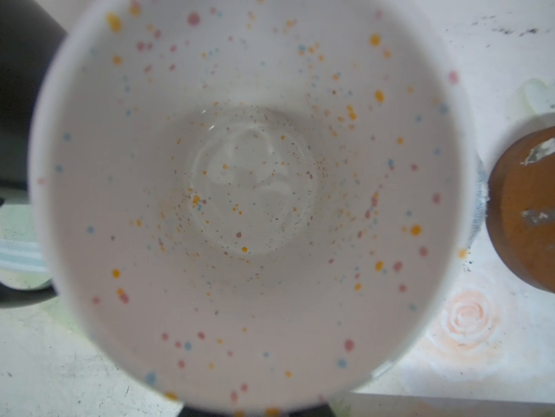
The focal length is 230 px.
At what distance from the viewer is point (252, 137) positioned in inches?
5.19

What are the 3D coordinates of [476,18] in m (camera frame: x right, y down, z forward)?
(0.144, -0.130, 0.181)

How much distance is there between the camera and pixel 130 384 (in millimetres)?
154

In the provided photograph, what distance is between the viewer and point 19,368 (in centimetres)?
14.7

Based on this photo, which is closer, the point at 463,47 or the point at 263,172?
the point at 263,172

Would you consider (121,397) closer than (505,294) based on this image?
Yes

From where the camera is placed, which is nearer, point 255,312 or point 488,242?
point 255,312

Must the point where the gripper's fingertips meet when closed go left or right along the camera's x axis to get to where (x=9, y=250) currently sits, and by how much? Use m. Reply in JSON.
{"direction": "left", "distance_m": 0.176}

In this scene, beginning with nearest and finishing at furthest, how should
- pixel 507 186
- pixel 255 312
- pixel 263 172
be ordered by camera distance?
pixel 255 312 < pixel 263 172 < pixel 507 186

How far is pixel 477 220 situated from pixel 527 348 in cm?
9.0

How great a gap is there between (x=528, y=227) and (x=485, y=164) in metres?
0.05

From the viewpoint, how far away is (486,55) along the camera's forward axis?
0.18 metres

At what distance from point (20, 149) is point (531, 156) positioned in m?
0.27

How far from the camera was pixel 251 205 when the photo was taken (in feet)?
0.44

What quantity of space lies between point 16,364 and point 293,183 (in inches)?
8.63

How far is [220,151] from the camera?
0.429ft

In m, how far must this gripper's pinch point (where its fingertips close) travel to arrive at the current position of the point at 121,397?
0.14

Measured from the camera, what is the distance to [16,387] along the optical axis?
0.15 m

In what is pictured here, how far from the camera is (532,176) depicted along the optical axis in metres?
0.17

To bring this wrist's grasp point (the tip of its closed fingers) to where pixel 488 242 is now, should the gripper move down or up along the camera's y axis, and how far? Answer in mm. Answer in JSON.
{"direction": "up", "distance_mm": 26}

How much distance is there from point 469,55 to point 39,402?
37.8 cm

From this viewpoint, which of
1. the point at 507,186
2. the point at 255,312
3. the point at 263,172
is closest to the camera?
the point at 255,312

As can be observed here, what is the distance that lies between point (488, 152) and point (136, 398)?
0.29 m

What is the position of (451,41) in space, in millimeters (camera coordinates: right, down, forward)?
(125, -113, 179)

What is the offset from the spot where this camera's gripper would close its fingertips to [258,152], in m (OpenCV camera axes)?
(-0.002, -0.078, 0.038)

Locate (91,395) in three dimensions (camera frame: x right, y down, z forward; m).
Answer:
(-0.127, 0.119, 0.152)

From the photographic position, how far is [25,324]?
0.15 meters
